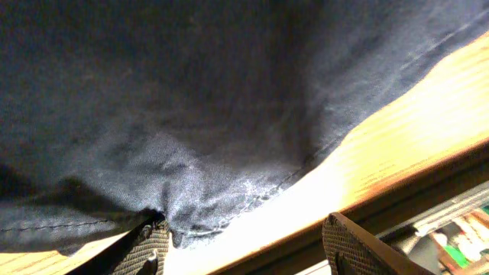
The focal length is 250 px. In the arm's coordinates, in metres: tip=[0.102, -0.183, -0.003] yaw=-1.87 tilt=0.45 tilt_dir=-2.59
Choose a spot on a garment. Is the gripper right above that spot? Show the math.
Garment: pixel (180, 102)
Where the gripper would land: (235, 202)
Gap right in the picture: about -0.014 m
Gap up in the picture: about 0.051 m
Picture right, in the arm's axes = (cos(yaw), sin(yaw)) = (cos(-1.87), sin(-1.87)) = (-0.295, -0.956)
Picture up, in the arm's axes = (-sin(yaw), cos(yaw)) = (0.956, -0.295)
Move = gap right * picture right + gap up * picture up = -0.014 * (-0.295, -0.956) + 0.051 * (0.956, -0.295) = (0.053, -0.002) m
Target = tip + move = (0.102, -0.183) + (0.053, -0.002) = (0.155, -0.185) m
Length of the move = sqrt(0.053^2 + (-0.002)^2) = 0.053 m
Lined up (within 0.02 m)? 0.053 >= 0.02, so no
